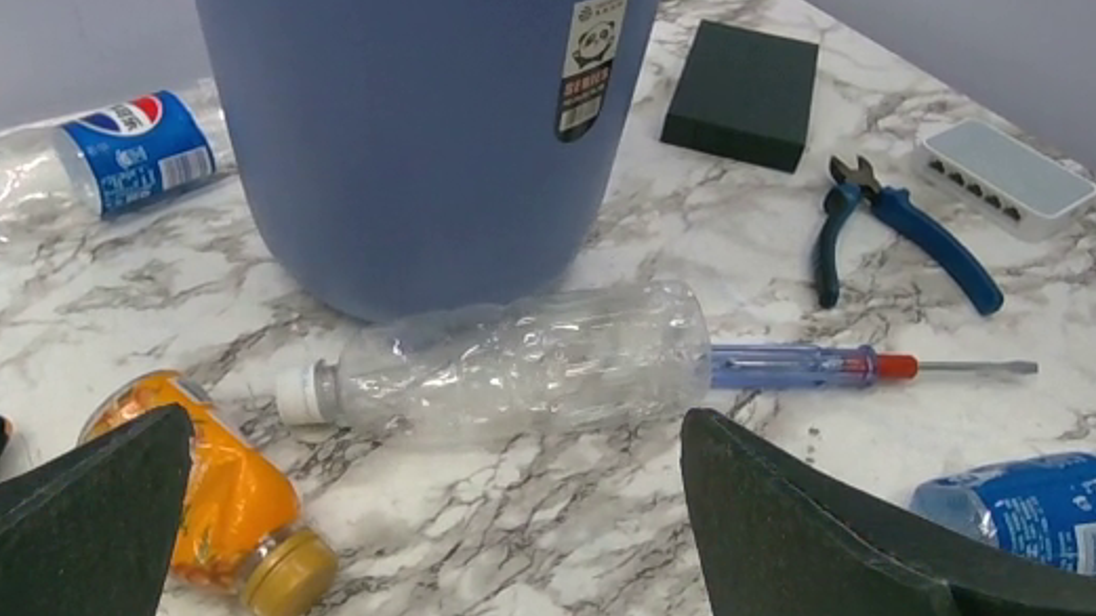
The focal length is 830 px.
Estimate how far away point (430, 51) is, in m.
0.31
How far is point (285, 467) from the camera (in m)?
0.41
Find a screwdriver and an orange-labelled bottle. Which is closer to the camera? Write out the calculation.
Screwdriver: pixel (743, 366), depth ≈ 44.6 cm
Orange-labelled bottle: pixel (242, 543), depth ≈ 33.1 cm
Compare the depths: 33.1 < 44.6
Closer to the camera: orange-labelled bottle
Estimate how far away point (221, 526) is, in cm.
33.3
